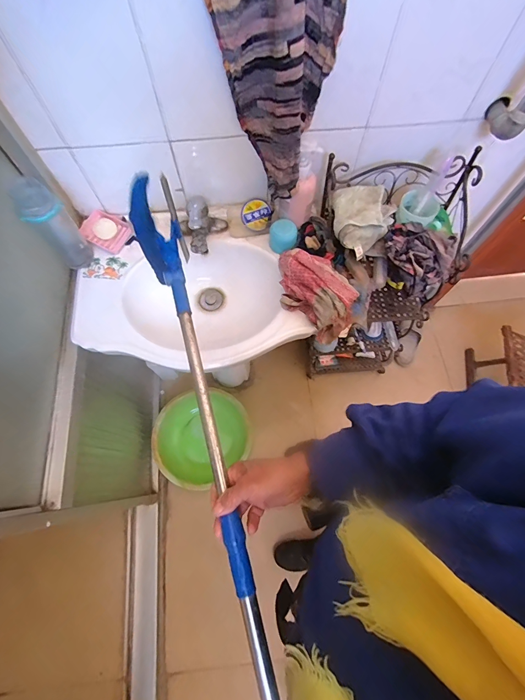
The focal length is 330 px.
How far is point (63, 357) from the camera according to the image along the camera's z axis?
0.736 metres

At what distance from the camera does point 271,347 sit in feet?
2.341

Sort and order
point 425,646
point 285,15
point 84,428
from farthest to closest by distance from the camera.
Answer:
1. point 84,428
2. point 285,15
3. point 425,646

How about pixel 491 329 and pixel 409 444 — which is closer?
pixel 409 444

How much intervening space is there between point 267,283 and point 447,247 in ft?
1.431

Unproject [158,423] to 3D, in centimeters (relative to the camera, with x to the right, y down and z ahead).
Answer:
(-38.8, 27.3, 121.7)

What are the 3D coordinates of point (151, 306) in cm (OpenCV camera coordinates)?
(-25.2, -9.8, 73.8)

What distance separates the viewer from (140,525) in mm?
1161

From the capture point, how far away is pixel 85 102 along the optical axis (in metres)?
0.598

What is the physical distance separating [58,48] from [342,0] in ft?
1.466

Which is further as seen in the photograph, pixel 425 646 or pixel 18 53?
pixel 18 53

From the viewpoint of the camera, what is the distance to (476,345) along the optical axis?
1403 millimetres

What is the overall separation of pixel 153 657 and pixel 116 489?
1.983ft

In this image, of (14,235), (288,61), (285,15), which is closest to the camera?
(285,15)

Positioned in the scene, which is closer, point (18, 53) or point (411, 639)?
point (411, 639)

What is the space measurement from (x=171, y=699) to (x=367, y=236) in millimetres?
1515

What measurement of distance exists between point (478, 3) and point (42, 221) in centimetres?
85.1

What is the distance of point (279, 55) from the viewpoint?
49.8 centimetres

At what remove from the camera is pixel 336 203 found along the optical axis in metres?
0.723

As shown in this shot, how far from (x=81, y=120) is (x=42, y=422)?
1.956 feet

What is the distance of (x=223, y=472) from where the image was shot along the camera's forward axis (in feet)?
1.415

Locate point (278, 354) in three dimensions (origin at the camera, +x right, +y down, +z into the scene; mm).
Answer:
(68, 20, 1366)

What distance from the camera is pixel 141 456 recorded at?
1.171 m
